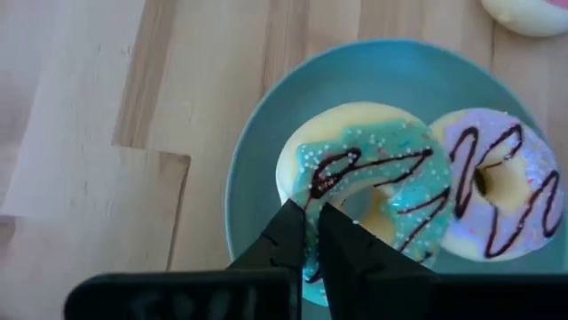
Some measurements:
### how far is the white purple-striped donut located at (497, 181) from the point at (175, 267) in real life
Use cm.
Somewhere around 17.1 centimetres.

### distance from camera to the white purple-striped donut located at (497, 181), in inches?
Somewhere near 5.7 inches.

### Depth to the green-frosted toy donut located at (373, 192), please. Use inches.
Approximately 4.4 inches.

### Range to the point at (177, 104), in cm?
16.2 centimetres from the camera.

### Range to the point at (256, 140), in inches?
Roughly 5.9 inches.

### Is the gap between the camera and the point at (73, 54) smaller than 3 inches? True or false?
False.

